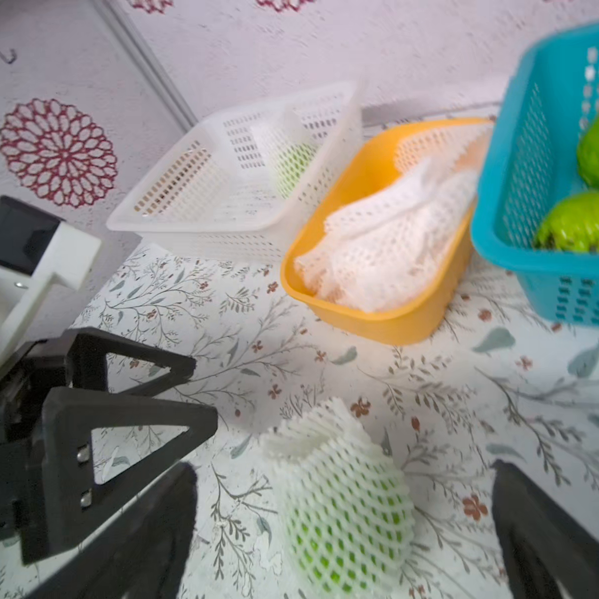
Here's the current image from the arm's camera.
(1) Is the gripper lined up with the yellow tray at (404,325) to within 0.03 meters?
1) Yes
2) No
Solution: 2
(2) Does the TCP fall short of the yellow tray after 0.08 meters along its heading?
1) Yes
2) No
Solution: 1
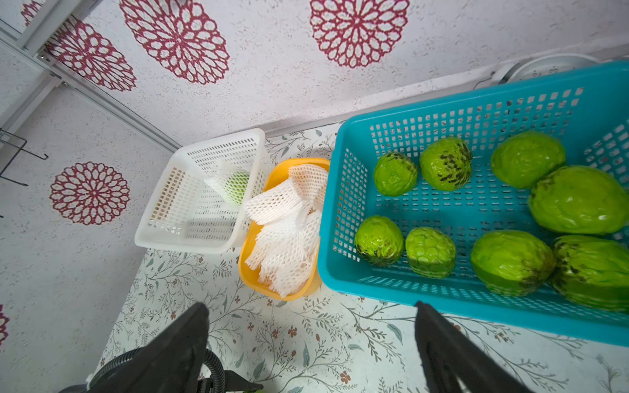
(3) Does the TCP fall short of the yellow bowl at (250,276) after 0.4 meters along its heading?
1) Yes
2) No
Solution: 2
